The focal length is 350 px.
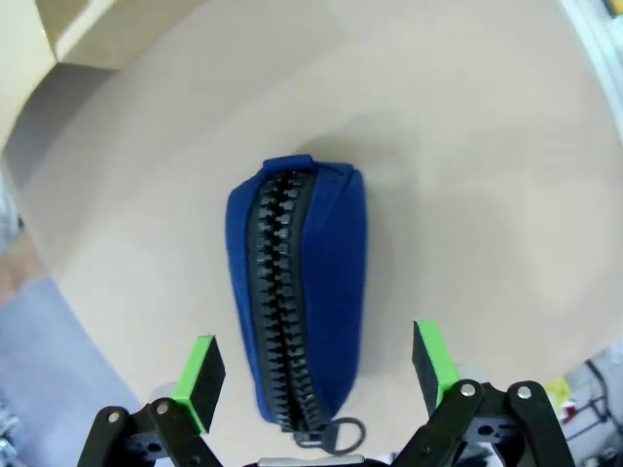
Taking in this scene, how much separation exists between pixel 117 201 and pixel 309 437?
272 millimetres

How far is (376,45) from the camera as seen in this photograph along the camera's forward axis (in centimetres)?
24.0

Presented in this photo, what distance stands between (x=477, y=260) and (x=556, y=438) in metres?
0.22

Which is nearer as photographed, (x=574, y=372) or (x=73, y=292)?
(x=73, y=292)

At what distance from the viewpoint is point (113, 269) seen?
327 millimetres

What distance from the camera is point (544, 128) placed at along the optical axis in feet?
0.78

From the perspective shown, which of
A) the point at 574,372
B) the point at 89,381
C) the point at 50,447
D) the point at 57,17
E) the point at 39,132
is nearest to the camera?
the point at 57,17

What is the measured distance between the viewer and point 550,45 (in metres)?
0.22

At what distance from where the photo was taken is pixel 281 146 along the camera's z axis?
0.27 metres

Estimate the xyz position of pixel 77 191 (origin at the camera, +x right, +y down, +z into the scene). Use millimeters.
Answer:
(-243, -49, 308)

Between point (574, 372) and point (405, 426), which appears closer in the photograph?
point (405, 426)

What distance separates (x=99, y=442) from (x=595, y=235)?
0.37 meters

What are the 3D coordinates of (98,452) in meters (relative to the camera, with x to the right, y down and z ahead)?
(-0.060, 0.060, 0.073)

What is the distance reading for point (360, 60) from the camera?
0.804 ft

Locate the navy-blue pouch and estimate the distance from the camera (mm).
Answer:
[331,282], 219 mm

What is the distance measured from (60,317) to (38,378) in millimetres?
604

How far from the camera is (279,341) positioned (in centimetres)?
21.3

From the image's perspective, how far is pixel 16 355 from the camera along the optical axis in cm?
147.6
